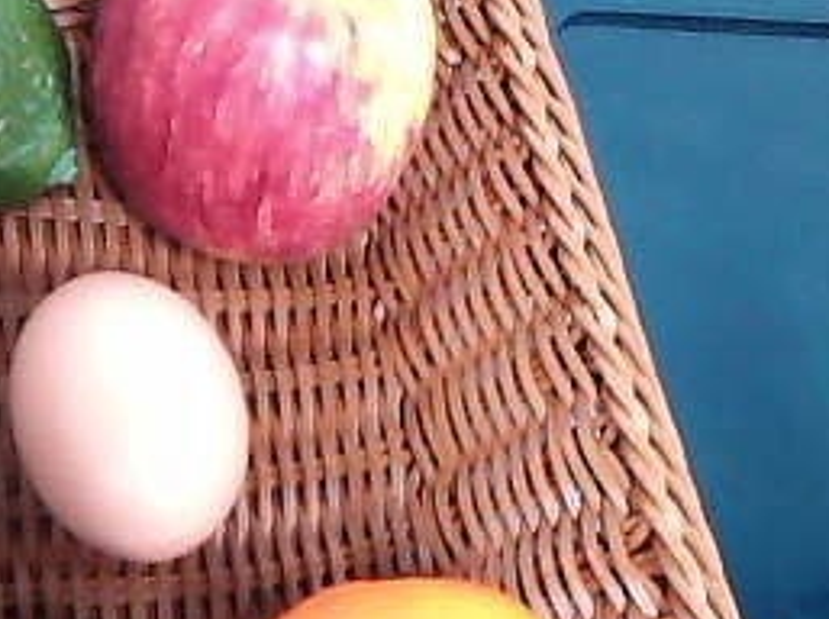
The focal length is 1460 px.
If the robot turns its camera a little to the right, does the pale rounded egg located at <127, 394> move toward the middle of the view?
Answer:
no
Is the pale rounded egg located at <127, 394> lost if only the right half of the frame is kept?
Answer:
yes
